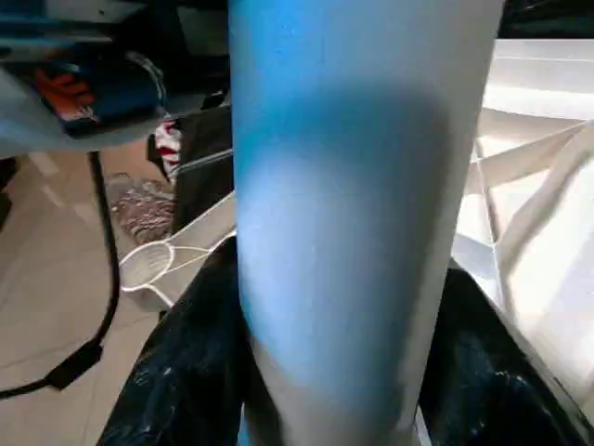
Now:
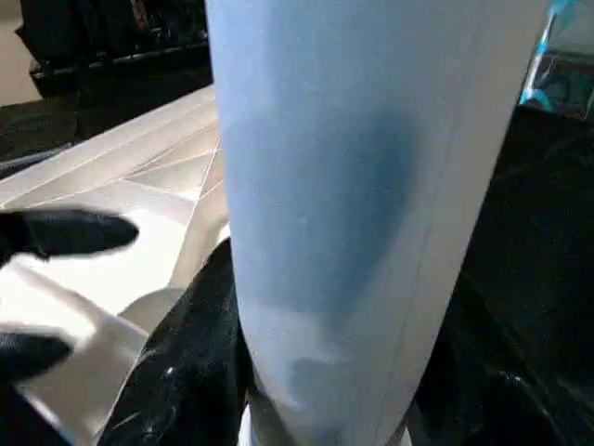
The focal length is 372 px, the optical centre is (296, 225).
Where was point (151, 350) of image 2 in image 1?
on the gripper
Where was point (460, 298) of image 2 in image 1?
on the gripper
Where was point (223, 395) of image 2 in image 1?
on the gripper
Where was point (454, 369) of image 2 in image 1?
on the gripper
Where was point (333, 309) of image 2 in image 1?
out of view
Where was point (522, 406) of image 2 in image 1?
on the gripper
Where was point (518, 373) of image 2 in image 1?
on the gripper
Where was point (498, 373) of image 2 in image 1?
on the gripper
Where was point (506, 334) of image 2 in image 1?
on the gripper
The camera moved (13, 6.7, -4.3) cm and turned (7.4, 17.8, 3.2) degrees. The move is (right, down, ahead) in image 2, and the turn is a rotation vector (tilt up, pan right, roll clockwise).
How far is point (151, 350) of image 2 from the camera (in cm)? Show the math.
In image 1: it moves with the camera, so can't triangulate
Depth ≈ 6.1 cm
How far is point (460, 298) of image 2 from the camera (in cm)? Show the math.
In image 1: it moves with the camera, so can't triangulate
Depth ≈ 7.2 cm
